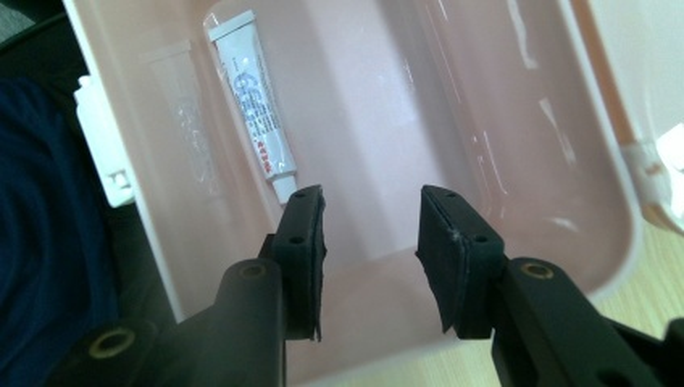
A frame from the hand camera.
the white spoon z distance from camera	not in the image
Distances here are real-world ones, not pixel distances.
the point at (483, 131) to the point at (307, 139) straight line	11.9 cm
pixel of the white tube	(249, 104)
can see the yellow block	false
